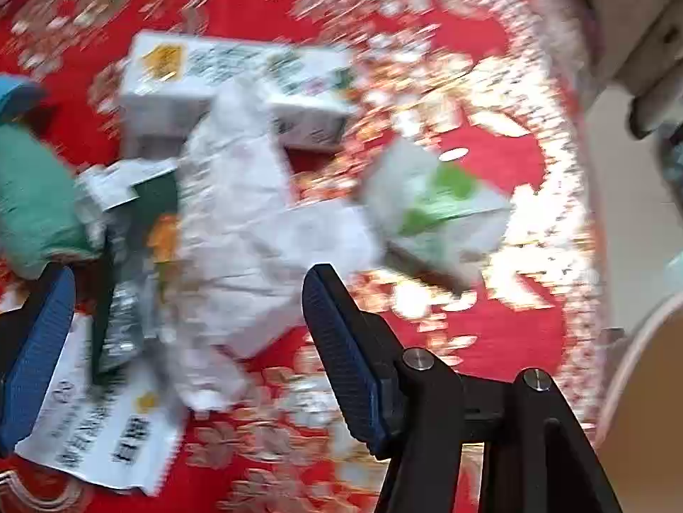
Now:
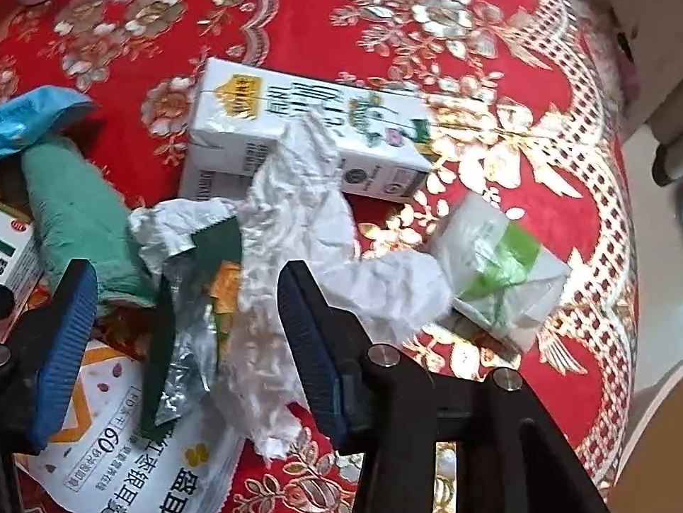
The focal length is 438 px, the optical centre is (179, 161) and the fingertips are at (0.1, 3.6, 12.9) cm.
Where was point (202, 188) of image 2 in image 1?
[140, 151]
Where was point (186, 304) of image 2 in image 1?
[129, 256]
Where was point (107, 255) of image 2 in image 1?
[53, 214]
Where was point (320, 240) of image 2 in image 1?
[252, 188]
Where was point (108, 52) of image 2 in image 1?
[61, 44]
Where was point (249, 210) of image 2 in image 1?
[183, 165]
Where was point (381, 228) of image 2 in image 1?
[316, 176]
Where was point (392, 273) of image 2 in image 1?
[322, 216]
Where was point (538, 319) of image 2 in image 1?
[481, 252]
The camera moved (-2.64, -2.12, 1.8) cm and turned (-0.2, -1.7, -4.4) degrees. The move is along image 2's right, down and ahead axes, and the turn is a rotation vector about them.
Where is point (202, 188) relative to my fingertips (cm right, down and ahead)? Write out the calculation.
Same point in image 1: (140, 151)
Lens distortion: small
Without the rotation = (140, 151) rotated by (0.2, 1.7, 4.4) degrees = (154, 147)
Parallax in x = 154 − 202 = -48 px
Pixels from centre = 154 − 179 = -25 px
Depth = (focal length × move right − pixels from centre × move ahead) / parallax = (438 × (-2.64) − (-25) × 1.8) / (-48) = (-1156.32 − (-45)) / (-48) = -1111.32 / (-48) = 23.2 cm
Right of the camera = (x − centre x) × depth / focal length = (202 − 179) × 23.2 / 438 = 1.2 cm
Down from the camera = (y − centre y) × depth / focal length = (188 − 161) × 23.2 / 438 = 1.4 cm
Offset = (right, down, depth) − fingertips = (1.2, 1.4, 23.2) − (0.1, 3.6, 12.9) = (1.1, -2.2, 10.3) cm
If I closed now, would that point be between the fingertips? no
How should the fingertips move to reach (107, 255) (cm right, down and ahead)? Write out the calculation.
Same point in image 1: (53, 214)
Lens distortion: small
Without the rotation = (53, 214) rotated by (0.2, 1.7, 4.4) degrees = (63, 203)
Parallax in y = 203 − 255 = -52 px
Pixels from centre = 203 − 161 = 42 px
Depth = (focal length × move down − pixels from centre × move ahead) / parallax = (438 × (-2.12) − 42 × 1.8) / (-52) = (-928.56 − 75.6) / (-52) = -1004.16 / (-52) = 19.3 cm
Right of the camera = (x − centre x) × depth / focal length = (107 − 179) × 19.3 / 438 = -3.2 cm
Down from the camera = (y − centre y) × depth / focal length = (255 − 161) × 19.3 / 438 = 4.1 cm
Offset = (right, down, depth) − fingertips = (-3.2, 4.1, 19.3) − (0.1, 3.6, 12.9) = (-3.3, 0.5, 6.4) cm
If I closed now, would that point be between the fingertips? no
